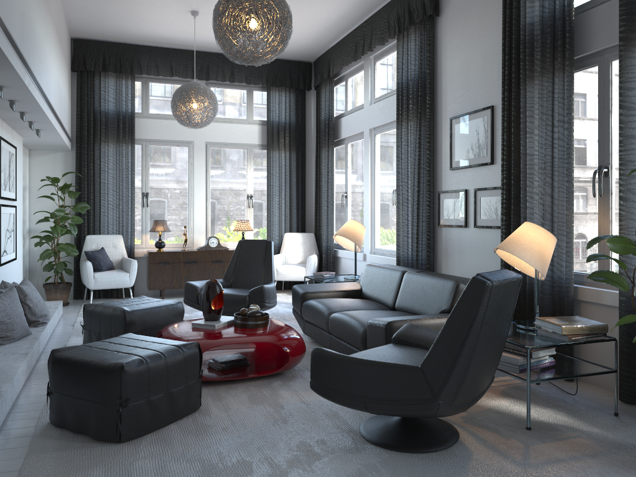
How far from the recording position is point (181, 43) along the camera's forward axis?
7.15m

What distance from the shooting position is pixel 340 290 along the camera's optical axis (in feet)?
15.9

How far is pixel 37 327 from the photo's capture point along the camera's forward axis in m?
4.48

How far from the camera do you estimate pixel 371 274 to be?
4822mm

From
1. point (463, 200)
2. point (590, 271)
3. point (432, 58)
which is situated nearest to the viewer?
point (590, 271)

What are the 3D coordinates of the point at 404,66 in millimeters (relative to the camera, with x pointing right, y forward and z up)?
(863, 5524, 1502)

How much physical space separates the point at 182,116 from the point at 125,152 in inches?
64.0

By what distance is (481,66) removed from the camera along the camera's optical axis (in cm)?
450

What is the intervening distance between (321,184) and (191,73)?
2.30 m

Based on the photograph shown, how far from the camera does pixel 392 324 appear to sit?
3.25m

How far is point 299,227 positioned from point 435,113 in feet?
10.8

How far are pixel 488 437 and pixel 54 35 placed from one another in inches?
193

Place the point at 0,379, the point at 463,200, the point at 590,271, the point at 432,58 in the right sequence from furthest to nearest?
1. the point at 432,58
2. the point at 463,200
3. the point at 590,271
4. the point at 0,379

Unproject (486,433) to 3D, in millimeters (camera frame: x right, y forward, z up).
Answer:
(811, 2648, -1043)

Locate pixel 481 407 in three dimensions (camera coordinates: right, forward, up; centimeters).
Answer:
(90, 302, -105)

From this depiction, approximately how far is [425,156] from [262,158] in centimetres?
328

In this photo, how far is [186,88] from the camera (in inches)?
231

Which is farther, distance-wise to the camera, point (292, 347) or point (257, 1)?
point (292, 347)

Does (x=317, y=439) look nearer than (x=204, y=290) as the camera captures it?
Yes

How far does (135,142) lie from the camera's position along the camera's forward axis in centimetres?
717

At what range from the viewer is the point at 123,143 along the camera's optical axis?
7.15m

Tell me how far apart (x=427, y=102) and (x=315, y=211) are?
3.07 m

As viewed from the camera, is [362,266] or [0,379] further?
[362,266]
